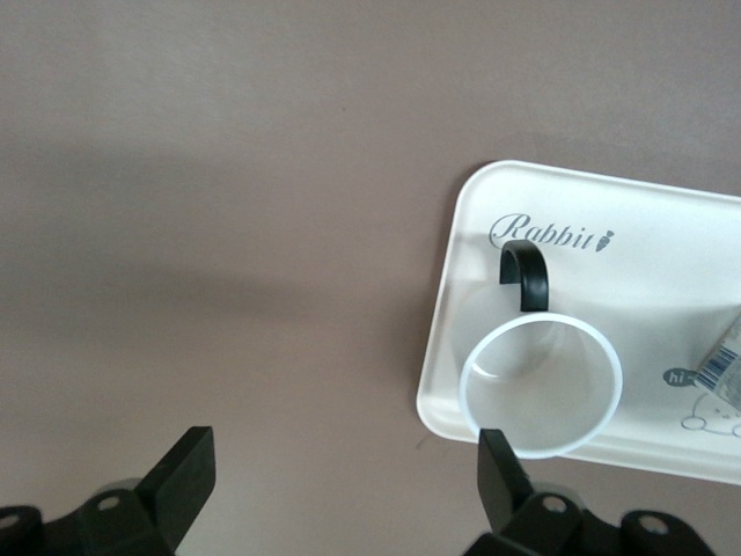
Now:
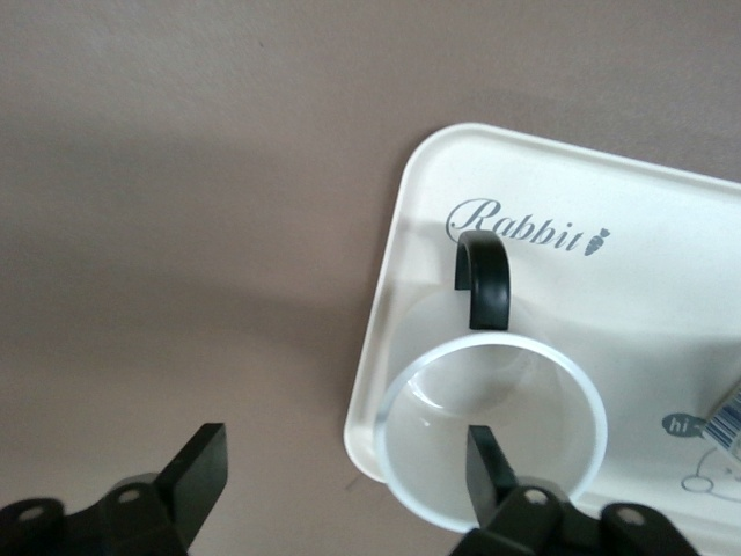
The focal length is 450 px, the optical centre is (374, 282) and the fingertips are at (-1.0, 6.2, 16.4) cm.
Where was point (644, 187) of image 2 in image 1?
[638, 198]
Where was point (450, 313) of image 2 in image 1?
[499, 301]
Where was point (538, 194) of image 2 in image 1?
[559, 208]
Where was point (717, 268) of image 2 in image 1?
[697, 254]
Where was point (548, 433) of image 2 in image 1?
[577, 386]
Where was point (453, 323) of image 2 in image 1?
[504, 309]
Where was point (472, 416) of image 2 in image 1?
[515, 380]
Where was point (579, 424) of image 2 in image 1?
[600, 379]
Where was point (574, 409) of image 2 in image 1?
[596, 367]
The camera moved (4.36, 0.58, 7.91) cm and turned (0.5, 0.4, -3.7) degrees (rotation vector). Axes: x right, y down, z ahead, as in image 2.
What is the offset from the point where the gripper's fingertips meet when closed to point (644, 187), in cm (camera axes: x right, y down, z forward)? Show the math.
Same point in image 1: (638, 198)
Lens distortion: small
Without the rotation = (638, 198) rotated by (-0.5, -0.4, 3.7) degrees = (638, 219)
Shift in y = 219 − 187 = 32 px
Pixels from centre = 219 − 282 = -63 px
Depth = (focal length × move down − pixels from centre × move ahead) ÷ shift = (450 × 0.58 − (-63) × 7.91) ÷ 32 = (261 − (-498.33)) ÷ 32 = 759.33 ÷ 32 = 23.7 cm
Right of the camera ≈ 14.4 cm
Down from the camera ≈ -5.1 cm
Offset = (right, down, depth) − fingertips = (14.4, -5.1, 23.7) − (-1.0, 6.2, 16.4) = (15.4, -11.3, 7.3) cm
Between the fingers? no
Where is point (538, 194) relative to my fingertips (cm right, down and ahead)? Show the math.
Same point in image 1: (559, 208)
Lens distortion: small
Without the rotation = (559, 208) rotated by (-0.5, -0.4, 3.7) degrees = (559, 224)
Shift in y = 224 − 194 = 30 px
Pixels from centre = 224 − 282 = -58 px
Depth = (focal length × move down − pixels from centre × move ahead) ÷ shift = (450 × 0.58 − (-58) × 7.91) ÷ 30 = (261 − (-458.78)) ÷ 30 = 719.78 ÷ 30 = 24.0 cm
Right of the camera = (x − centre x) × depth ÷ focal length = (538 − 374) × 24.0 ÷ 450 = 8.7 cm
Down from the camera = (y − centre y) × depth ÷ focal length = (194 − 282) × 24.0 ÷ 450 = -4.7 cm
Offset = (right, down, depth) − fingertips = (8.7, -4.7, 24.0) − (-1.0, 6.2, 16.4) = (9.7, -10.9, 7.6) cm
Between the fingers? no
